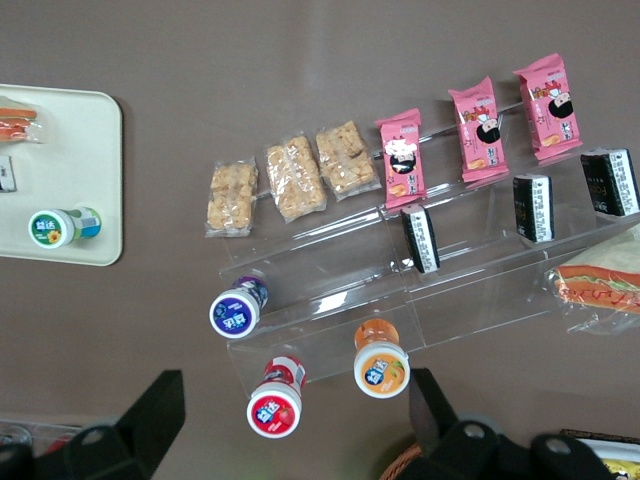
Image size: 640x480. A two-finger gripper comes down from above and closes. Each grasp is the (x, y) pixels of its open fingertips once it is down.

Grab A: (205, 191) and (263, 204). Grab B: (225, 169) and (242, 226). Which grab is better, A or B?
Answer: A

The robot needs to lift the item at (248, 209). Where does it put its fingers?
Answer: [[205, 197], [262, 200]]

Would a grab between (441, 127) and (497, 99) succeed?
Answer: Yes

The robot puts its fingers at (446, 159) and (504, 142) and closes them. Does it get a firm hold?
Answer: Yes

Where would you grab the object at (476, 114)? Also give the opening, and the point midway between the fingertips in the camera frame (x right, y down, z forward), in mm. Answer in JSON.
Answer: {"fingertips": [[443, 138], [504, 140]], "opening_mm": 81, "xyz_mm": [201, -137, 518]}

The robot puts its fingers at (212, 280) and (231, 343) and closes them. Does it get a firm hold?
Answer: Yes

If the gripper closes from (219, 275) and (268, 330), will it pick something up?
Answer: Yes

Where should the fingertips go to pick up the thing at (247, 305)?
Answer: [[215, 287], [264, 326]]

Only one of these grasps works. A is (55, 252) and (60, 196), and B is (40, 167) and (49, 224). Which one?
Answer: A

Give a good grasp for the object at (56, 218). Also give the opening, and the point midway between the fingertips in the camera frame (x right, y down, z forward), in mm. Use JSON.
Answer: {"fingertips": [[56, 201], [70, 251]], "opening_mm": 74, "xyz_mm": [-378, -20, 553]}

